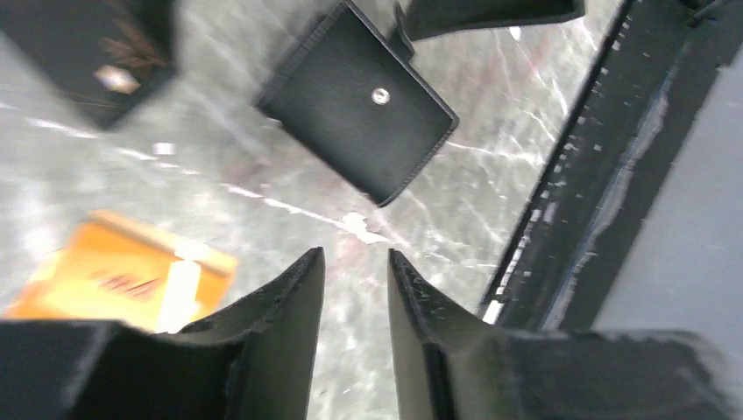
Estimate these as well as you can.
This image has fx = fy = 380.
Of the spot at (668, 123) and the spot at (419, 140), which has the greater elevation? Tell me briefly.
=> It's the spot at (419, 140).
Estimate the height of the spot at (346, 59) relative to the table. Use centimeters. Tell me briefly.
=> Its height is 2.7 cm.
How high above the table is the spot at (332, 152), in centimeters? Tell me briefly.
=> It's 2.0 cm up.
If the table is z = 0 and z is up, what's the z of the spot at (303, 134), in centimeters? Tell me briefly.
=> It's 2.0 cm up.
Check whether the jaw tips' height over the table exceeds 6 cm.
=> Yes
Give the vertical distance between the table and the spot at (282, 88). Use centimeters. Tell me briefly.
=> Its height is 2.6 cm.
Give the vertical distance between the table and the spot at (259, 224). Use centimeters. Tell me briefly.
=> Its height is 0.0 cm.
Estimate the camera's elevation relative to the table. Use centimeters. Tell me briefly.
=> It's 24.6 cm up.
